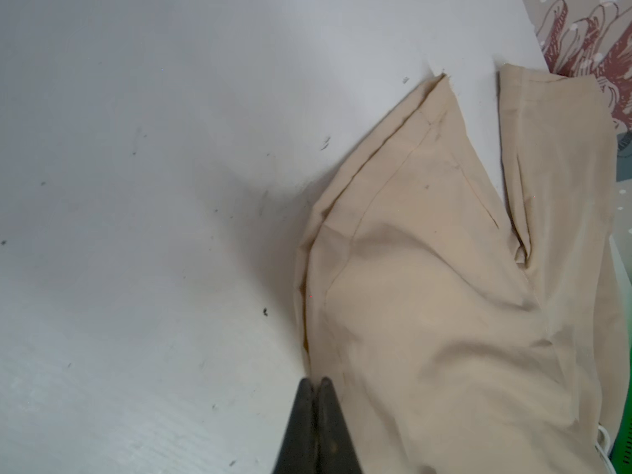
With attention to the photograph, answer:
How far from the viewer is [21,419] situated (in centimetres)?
12.0

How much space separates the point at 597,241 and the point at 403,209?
36.0 cm

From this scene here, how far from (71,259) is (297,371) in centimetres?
13.6

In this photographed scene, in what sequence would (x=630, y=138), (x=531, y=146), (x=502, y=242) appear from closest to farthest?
(x=502, y=242) → (x=531, y=146) → (x=630, y=138)

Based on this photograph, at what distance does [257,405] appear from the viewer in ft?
0.566

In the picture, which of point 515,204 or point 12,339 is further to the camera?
point 515,204

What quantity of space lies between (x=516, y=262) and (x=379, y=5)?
273 mm

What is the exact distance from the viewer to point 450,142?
0.870 feet

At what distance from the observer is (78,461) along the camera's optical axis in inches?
5.11

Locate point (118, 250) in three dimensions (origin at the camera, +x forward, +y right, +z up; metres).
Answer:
(0.138, -0.098, -0.006)

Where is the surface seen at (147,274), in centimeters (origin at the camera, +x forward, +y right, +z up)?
(14.4, -8.7, -1.8)

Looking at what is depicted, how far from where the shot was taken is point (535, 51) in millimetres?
375

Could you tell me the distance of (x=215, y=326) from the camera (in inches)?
6.34

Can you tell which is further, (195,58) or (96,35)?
(195,58)

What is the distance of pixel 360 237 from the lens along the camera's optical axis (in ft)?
0.668

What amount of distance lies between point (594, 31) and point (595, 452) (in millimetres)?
494

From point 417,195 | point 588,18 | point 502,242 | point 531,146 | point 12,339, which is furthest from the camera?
point 588,18

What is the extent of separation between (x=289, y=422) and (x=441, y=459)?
0.215 m

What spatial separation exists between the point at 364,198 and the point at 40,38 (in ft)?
0.630

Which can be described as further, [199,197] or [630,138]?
[630,138]

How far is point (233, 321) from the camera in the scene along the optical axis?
0.166m

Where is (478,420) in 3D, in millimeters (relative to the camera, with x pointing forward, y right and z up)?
(243, 138, -146)

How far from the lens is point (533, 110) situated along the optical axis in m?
0.350
